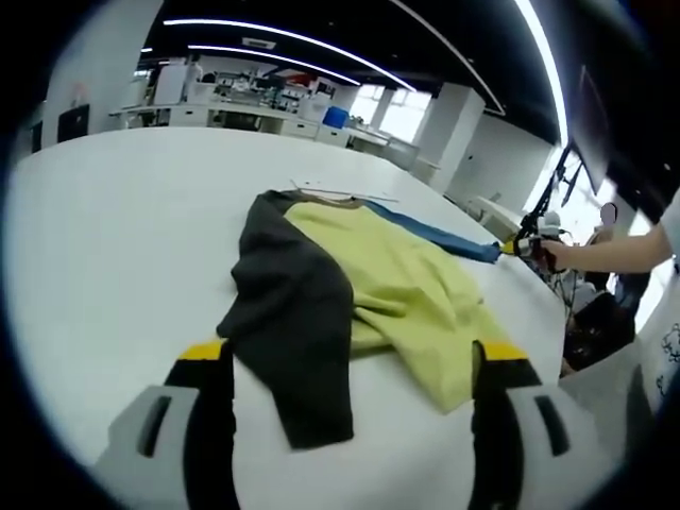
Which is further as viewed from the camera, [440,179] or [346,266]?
[440,179]

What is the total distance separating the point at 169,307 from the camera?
0.141m

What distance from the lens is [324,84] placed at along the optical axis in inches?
162.87

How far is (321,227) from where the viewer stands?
0.317 metres

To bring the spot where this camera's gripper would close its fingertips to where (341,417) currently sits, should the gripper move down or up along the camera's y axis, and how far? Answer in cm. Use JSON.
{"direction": "down", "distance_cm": 6.2}

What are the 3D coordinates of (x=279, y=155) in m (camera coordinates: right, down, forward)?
(-0.203, -0.271, 0.588)

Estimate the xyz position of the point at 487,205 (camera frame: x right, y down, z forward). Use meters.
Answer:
(1.426, -0.458, 2.003)

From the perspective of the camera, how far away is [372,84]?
18.868 feet

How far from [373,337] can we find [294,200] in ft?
0.843

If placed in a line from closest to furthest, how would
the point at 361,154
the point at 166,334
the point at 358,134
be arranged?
the point at 166,334 < the point at 361,154 < the point at 358,134

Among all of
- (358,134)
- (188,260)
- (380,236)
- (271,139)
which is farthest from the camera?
(358,134)

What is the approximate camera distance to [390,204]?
0.549 meters

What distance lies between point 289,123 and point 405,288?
2285 millimetres

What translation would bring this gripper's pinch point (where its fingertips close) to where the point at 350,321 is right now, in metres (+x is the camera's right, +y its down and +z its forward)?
(0.002, 0.010, 0.057)

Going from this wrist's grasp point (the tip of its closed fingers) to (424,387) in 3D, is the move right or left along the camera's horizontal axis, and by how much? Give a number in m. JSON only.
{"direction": "right", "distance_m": 0.069}

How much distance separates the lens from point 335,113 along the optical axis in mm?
2306

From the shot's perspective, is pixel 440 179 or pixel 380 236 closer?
pixel 380 236

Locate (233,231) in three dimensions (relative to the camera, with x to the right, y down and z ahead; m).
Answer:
(-0.146, -0.023, 0.254)

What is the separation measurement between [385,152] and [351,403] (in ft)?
9.297

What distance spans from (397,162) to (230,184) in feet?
8.487

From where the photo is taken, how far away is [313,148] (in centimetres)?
81.2

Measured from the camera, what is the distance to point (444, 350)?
18.7 cm

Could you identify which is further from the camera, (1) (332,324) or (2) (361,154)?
(2) (361,154)

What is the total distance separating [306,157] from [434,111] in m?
4.574

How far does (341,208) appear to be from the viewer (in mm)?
394

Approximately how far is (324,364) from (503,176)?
17.797ft

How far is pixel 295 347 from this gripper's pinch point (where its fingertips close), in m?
0.051
